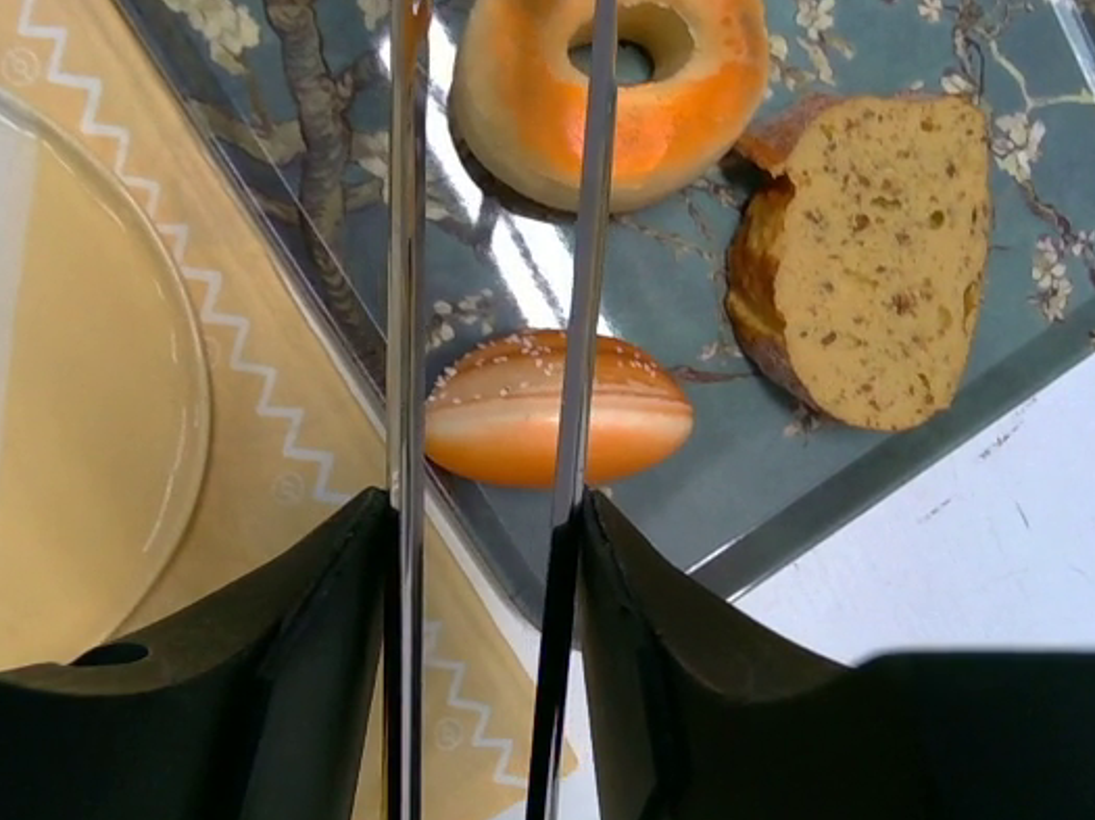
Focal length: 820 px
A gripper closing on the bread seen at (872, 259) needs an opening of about 8.7 cm.
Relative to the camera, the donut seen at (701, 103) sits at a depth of 24.1 cm.
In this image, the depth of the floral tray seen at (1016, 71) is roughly 30.0 cm.
